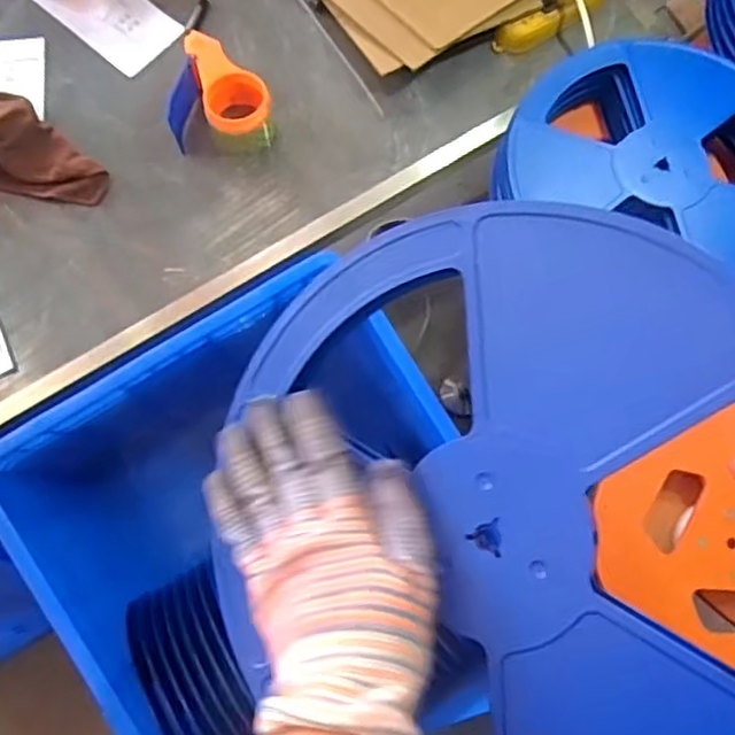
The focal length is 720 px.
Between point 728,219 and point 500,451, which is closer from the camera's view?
point 500,451

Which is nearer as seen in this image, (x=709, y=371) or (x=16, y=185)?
(x=709, y=371)

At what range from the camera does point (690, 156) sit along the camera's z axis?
2.519 ft

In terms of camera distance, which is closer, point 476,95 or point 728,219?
point 728,219

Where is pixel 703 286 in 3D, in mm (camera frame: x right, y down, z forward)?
(145, -35, 308)

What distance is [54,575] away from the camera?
777 millimetres

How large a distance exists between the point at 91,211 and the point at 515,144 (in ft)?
1.723

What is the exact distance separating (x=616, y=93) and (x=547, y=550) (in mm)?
653

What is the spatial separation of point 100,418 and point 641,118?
68.8cm

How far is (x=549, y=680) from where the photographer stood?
13.18 inches

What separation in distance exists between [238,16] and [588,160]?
0.531 metres

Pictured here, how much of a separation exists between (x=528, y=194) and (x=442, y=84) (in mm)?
310

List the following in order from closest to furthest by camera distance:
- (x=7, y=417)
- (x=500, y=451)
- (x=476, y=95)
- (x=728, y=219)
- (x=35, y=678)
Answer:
(x=500, y=451), (x=728, y=219), (x=7, y=417), (x=476, y=95), (x=35, y=678)

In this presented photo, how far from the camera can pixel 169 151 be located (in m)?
0.922

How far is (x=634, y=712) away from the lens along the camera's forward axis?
0.322 meters

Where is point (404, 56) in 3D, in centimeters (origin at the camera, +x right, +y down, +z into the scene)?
(4.8, -39.5, 91.1)

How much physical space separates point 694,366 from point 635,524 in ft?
1.490

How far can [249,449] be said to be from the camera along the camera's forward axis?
1.273 ft

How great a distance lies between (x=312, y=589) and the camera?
1.113ft

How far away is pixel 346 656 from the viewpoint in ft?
1.038

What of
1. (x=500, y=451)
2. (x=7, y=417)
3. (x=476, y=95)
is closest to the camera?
(x=500, y=451)

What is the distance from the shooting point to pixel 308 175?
2.995 feet

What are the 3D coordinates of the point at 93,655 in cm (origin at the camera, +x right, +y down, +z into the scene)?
(-29.4, 30.9, 76.8)
